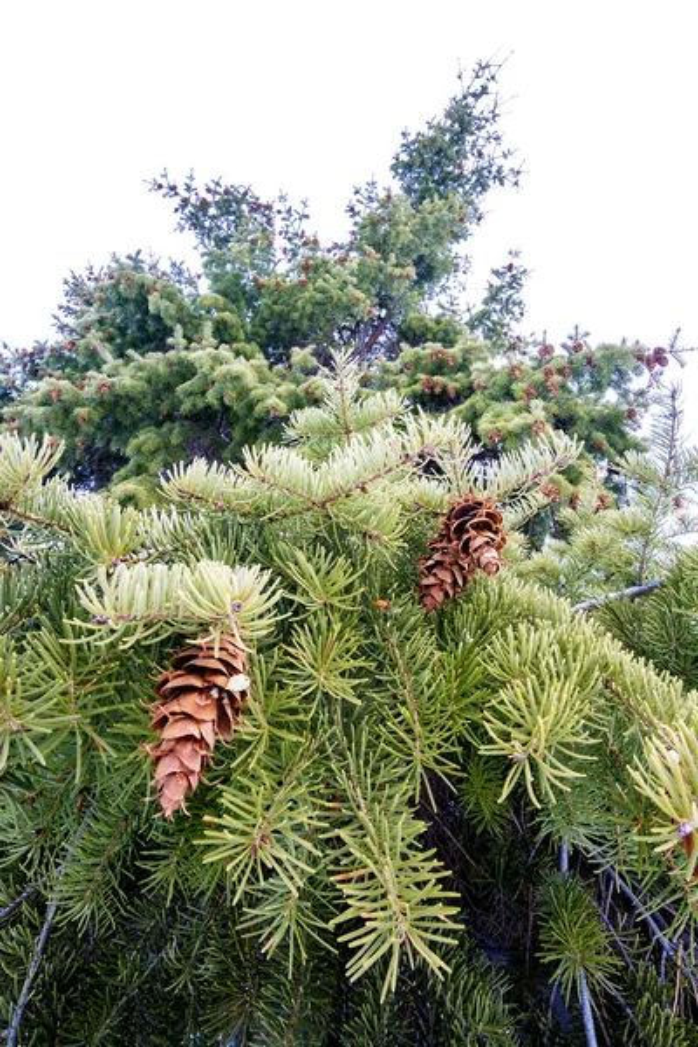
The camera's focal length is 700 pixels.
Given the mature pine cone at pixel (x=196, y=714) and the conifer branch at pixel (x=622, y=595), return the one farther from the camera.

The conifer branch.

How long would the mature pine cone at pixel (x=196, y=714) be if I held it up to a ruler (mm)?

About 70 mm.

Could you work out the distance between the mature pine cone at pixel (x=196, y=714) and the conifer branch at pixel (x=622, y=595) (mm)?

About 337 mm.

